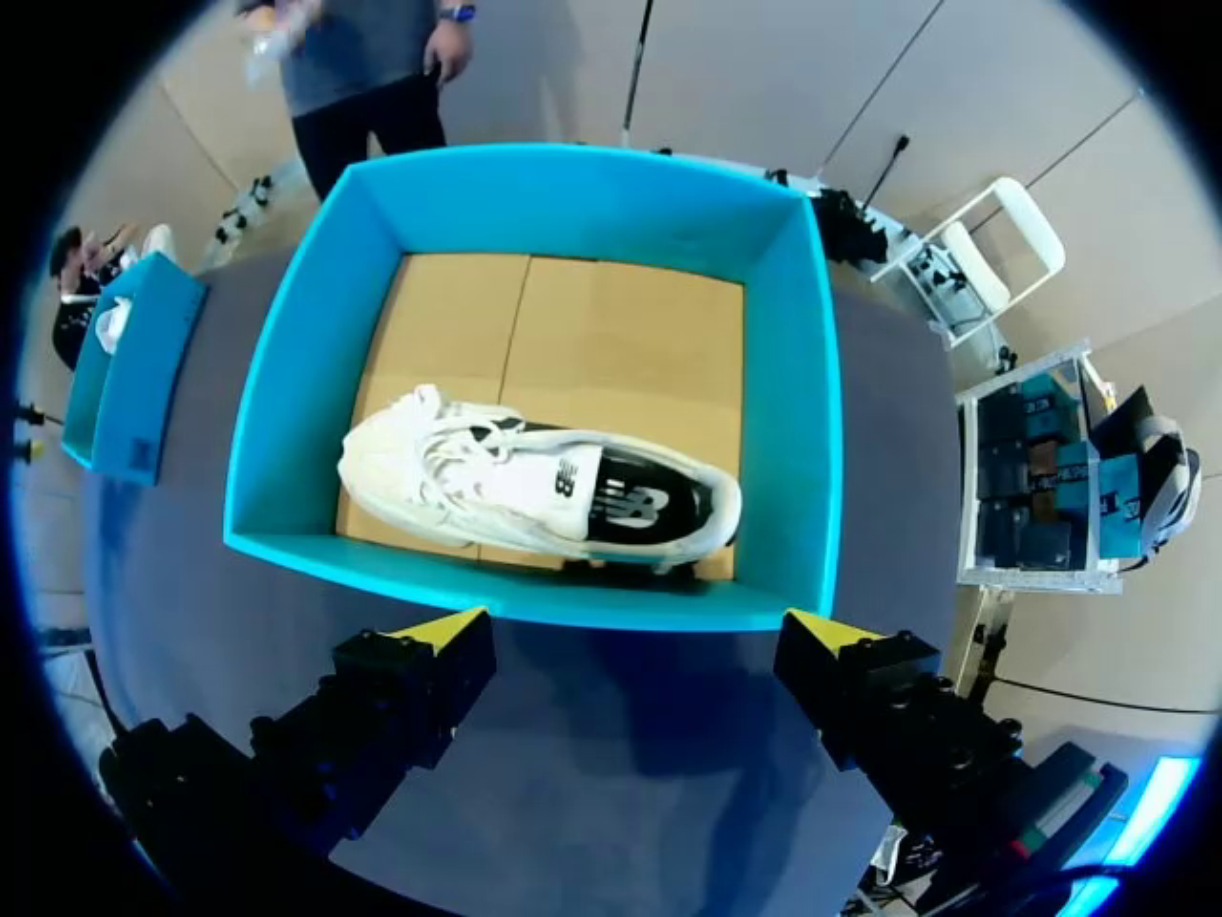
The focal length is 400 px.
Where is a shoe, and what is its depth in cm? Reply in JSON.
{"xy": [455, 472], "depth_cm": 22.5}
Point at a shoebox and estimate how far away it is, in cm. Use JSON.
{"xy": [596, 220], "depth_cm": 29.2}
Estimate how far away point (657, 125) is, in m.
1.065
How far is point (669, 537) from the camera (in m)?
0.260
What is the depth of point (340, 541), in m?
0.255
